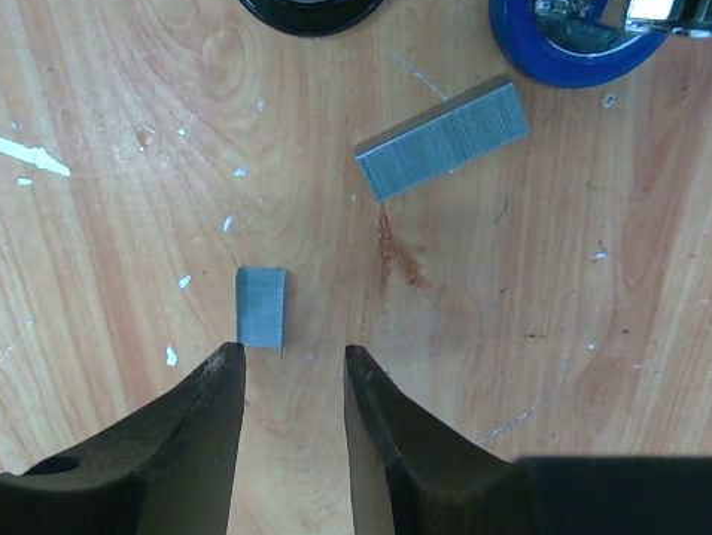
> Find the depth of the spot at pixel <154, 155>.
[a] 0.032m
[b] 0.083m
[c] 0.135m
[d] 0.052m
[c]
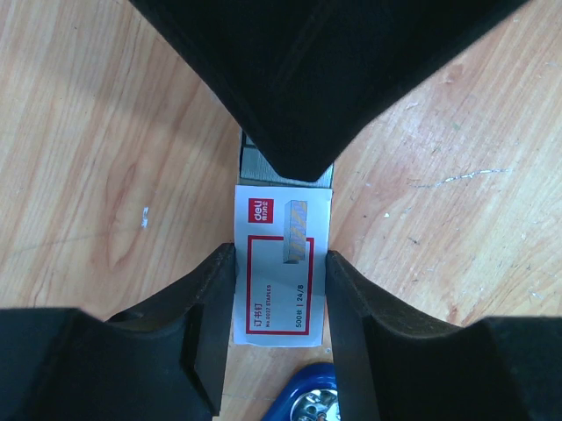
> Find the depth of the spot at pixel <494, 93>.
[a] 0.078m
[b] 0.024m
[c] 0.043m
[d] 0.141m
[d]
